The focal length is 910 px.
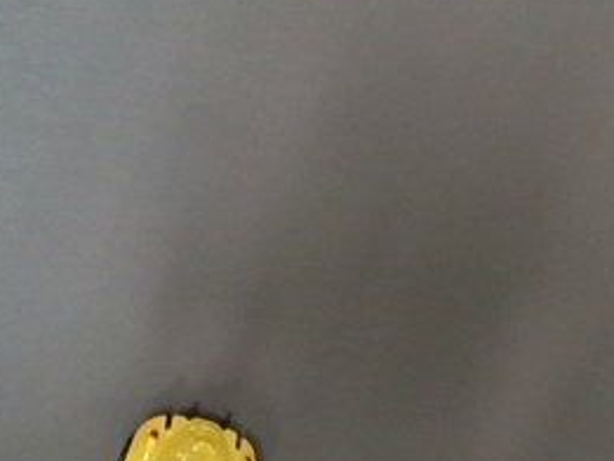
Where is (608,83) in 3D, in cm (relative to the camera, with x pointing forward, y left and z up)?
(32.1, -10.7, 5.2)

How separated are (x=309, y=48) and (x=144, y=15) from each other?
2.07 inches

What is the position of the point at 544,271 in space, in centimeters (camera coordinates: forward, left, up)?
(32.7, -8.7, -1.5)

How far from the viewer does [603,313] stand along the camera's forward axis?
33.4 cm

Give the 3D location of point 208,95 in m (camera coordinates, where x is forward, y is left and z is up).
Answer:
(0.298, 0.031, 0.043)

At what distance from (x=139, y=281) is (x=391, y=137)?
0.317ft

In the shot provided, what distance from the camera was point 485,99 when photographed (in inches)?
12.35

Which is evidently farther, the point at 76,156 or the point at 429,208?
the point at 429,208

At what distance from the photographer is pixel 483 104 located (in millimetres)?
314

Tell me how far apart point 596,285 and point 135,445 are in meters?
0.17

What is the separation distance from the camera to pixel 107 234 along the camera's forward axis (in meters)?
0.30

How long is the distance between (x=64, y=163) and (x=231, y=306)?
71mm

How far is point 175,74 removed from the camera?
0.29m

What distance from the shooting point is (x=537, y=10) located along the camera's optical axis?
31.2 cm

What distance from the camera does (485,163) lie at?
0.32 m

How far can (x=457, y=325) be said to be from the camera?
1.066 ft

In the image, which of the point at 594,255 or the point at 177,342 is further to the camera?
the point at 594,255

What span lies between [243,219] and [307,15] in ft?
0.23

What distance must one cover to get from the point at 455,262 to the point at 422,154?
40 millimetres

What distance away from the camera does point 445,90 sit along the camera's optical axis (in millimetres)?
311
